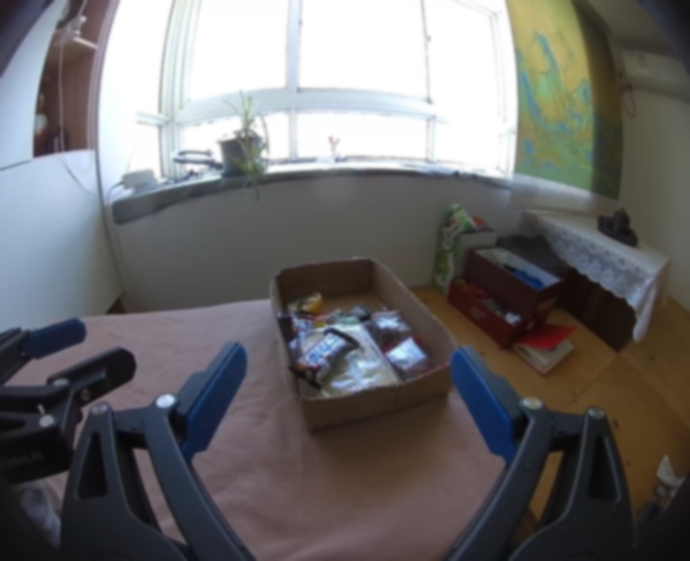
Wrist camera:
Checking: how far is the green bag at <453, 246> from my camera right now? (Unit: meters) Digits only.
0.853
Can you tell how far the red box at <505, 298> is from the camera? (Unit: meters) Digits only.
0.699
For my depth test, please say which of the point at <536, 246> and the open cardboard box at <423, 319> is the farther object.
point at <536, 246>
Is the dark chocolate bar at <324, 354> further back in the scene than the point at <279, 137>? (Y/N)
N
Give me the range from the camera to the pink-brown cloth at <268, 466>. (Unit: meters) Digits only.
0.183
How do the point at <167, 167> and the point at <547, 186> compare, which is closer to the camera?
point at <547, 186>
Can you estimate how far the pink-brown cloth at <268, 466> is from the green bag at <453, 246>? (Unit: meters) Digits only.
0.839
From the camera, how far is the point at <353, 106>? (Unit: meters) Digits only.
1.328
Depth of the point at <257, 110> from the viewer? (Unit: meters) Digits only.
1.214
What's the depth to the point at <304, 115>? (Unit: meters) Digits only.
1.302
